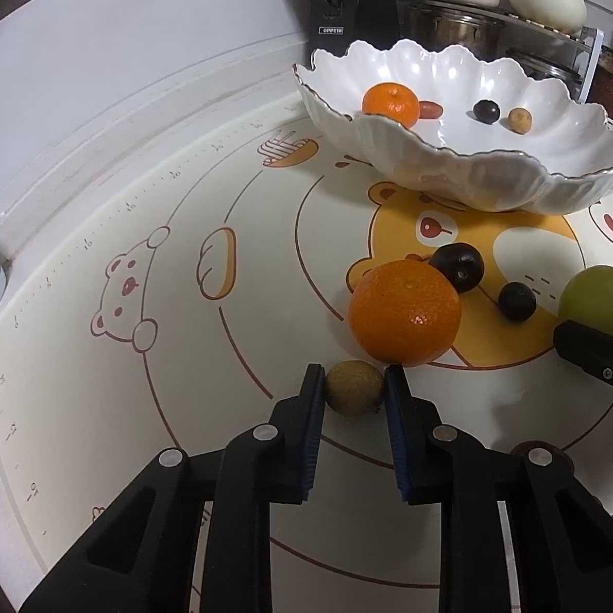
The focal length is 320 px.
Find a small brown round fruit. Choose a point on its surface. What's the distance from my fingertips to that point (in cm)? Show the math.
Where the fingertips would meet: at (353, 375), depth ≈ 13.1 cm
Small brown round fruit: at (353, 394), depth ≈ 10.9 cm
Forward = object depth - fingertip depth = 10.9 - 13.1 = -2.2 cm
Right of the fingertips ≈ 0.0 cm
Down from the fingertips ≈ 0.1 cm
Distance = sqrt(forward^2 + right^2 + down^2) = sqrt((-2.2)^2 + 0.0^2 + 0.1^2) = 2.2 cm
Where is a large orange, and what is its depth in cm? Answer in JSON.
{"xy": [405, 312], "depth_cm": 11.3}
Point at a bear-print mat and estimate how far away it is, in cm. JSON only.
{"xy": [152, 356], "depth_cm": 13.8}
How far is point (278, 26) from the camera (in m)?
0.347
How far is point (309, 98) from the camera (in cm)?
15.8
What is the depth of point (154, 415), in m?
0.121
